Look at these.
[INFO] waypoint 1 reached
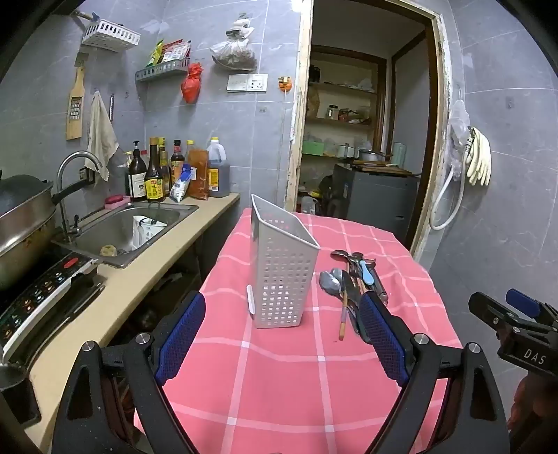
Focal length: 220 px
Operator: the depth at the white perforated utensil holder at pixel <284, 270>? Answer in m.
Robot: 0.251m, roughly.
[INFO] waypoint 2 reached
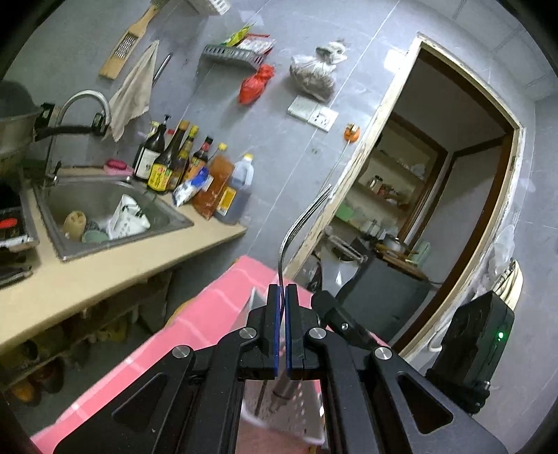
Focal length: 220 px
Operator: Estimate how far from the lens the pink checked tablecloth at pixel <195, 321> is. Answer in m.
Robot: That's 0.282m.
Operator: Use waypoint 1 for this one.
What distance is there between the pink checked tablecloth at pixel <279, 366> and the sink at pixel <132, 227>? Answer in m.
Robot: About 0.752m apart.
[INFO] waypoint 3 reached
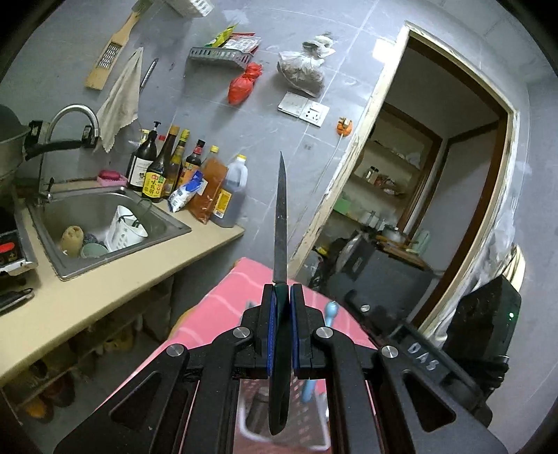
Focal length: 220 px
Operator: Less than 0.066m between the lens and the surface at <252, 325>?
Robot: no
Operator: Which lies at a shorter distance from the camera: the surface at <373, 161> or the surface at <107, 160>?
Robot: Closer: the surface at <107, 160>
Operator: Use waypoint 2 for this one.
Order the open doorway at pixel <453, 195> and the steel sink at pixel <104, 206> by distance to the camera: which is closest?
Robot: Should be the steel sink.
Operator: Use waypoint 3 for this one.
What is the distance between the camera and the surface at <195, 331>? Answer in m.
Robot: The depth is 0.276m.
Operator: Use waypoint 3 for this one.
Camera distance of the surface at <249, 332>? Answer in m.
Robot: 0.078m from the camera.
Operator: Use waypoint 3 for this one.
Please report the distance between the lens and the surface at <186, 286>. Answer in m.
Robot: The camera is 0.873m from the surface at <186, 286>.
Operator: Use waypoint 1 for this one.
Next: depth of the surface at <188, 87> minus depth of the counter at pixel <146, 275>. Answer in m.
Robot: Roughly 0.313m farther from the camera.
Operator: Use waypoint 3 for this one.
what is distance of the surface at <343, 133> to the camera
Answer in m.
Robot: 0.651m or so.
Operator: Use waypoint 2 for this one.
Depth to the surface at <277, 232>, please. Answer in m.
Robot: About 0.787m.
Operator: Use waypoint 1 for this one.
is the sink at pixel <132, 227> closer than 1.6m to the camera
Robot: yes
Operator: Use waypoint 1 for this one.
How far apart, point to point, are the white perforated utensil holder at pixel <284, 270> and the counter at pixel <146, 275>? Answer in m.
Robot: Approximately 0.288m.
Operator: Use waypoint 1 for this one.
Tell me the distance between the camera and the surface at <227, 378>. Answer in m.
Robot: 0.196m from the camera.
